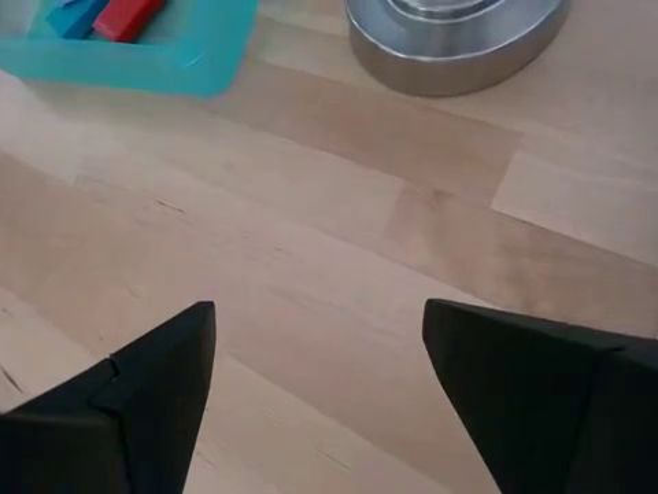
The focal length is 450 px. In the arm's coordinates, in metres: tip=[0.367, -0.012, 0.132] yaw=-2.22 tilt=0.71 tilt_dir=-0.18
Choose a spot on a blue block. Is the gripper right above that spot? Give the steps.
Blue block: at (76, 25)
Where the gripper would land: (400, 345)
Gap right in the image: about -0.246 m
Gap up in the image: about 0.263 m
Image right, in the arm's axes = (cos(yaw), sin(yaw)) = (cos(-2.22), sin(-2.22)) = (-0.605, -0.797)
Image up, in the arm's axes = (-sin(yaw), cos(yaw)) = (0.797, -0.605)
Move = gap right * image right + gap up * image up = -0.246 * (-0.605, -0.797) + 0.263 * (0.797, -0.605) = (0.358, 0.037) m
Goal = tip + move = (0.367, -0.012) + (0.358, 0.037) = (0.725, 0.025) m
Distance to move = sqrt(0.358^2 + 0.037^2) = 0.360 m
Lined up (within 0.02 m)? 0.360 >= 0.02, so no
